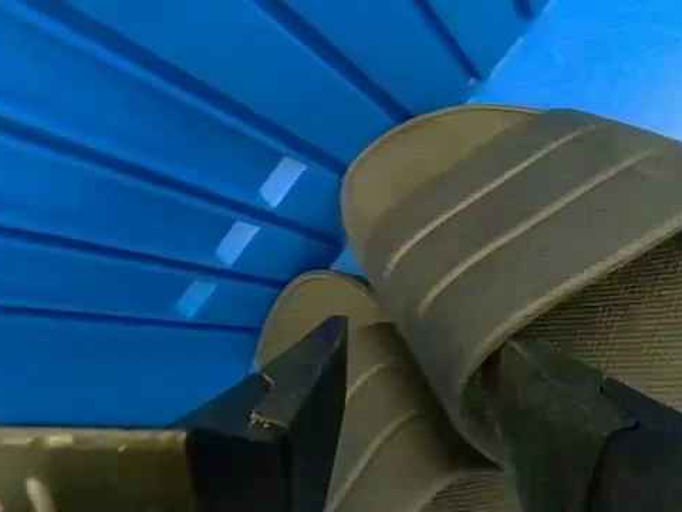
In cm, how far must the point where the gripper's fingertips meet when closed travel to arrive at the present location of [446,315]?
1.3

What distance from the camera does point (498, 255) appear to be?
4.59 inches

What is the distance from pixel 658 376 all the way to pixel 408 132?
0.377ft

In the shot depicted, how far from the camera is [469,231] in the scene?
130mm

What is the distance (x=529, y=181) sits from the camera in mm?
130

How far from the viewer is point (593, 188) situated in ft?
0.373

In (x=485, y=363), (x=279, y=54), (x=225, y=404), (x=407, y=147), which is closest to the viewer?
(x=225, y=404)

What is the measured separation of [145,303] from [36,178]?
2.55 inches

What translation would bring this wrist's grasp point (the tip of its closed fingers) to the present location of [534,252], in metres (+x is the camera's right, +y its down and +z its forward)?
(0.030, -0.021, 0.001)

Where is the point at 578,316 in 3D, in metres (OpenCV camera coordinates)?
(0.065, 0.017, 0.121)

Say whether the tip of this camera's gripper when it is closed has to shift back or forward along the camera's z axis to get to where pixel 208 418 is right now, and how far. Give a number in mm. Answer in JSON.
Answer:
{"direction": "back", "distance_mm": 48}

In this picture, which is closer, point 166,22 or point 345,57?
point 166,22

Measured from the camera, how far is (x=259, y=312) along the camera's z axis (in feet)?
0.720

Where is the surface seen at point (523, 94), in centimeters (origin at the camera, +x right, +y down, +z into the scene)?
(7.5, -6.6, 18.4)

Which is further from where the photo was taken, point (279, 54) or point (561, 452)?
point (279, 54)

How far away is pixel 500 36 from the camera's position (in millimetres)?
184

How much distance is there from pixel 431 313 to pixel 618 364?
0.051 meters

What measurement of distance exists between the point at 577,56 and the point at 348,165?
10.0 centimetres

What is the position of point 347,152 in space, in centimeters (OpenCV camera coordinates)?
(0.3, -4.0, 18.1)

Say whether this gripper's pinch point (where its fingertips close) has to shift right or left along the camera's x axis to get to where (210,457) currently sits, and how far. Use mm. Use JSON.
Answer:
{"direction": "left", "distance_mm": 28}

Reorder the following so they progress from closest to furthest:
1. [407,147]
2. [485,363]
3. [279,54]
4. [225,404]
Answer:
[225,404], [485,363], [279,54], [407,147]

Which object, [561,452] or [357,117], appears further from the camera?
[357,117]

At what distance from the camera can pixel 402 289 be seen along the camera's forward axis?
0.135 meters

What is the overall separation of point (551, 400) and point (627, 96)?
144 mm

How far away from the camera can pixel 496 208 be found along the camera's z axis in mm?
129

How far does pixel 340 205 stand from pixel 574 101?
0.102m

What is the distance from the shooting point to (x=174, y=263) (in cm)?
17.5
